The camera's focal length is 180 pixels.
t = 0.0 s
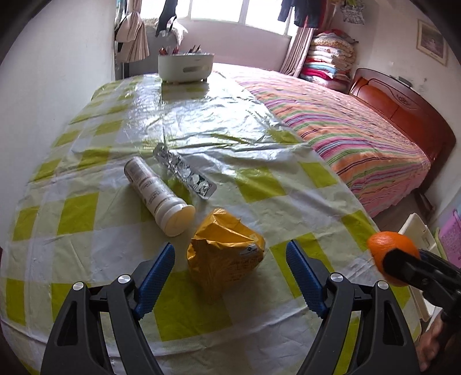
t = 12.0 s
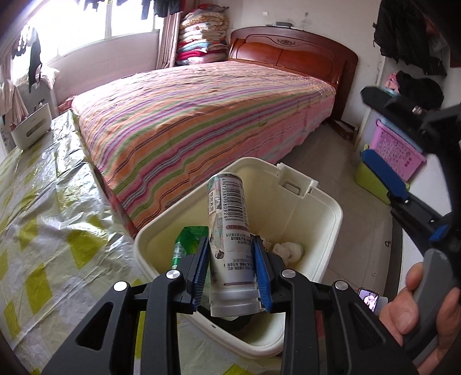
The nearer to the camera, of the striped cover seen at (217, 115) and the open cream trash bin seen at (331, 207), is the open cream trash bin.
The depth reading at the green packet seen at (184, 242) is 16.8 centimetres.
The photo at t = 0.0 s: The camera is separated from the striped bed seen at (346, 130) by 43.4 centimetres.
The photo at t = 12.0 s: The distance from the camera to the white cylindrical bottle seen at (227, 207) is 12.1 centimetres.
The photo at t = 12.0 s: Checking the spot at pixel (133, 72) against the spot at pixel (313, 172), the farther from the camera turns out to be the spot at pixel (133, 72).
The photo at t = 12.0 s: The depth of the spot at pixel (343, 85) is 131.6 centimetres.
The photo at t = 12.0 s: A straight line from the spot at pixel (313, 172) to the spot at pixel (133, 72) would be 281.4 centimetres long.
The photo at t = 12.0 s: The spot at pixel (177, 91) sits 52.9 centimetres from the camera.
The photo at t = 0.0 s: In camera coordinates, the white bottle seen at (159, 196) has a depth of 14.5 centimetres.
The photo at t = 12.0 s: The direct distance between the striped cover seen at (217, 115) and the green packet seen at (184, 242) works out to 35.6 centimetres.
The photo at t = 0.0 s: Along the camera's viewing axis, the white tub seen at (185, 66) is 47.8 centimetres out.
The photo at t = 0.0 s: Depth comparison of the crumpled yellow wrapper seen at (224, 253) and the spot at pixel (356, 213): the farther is the spot at pixel (356, 213).
